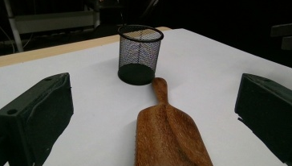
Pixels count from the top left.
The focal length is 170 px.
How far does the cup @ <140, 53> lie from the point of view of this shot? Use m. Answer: That's 0.321 m.
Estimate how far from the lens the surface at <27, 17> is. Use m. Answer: Depth: 1.467 m.
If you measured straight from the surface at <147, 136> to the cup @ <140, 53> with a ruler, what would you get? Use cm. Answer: I'd say 16.6 cm.
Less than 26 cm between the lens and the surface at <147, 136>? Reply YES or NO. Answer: YES.
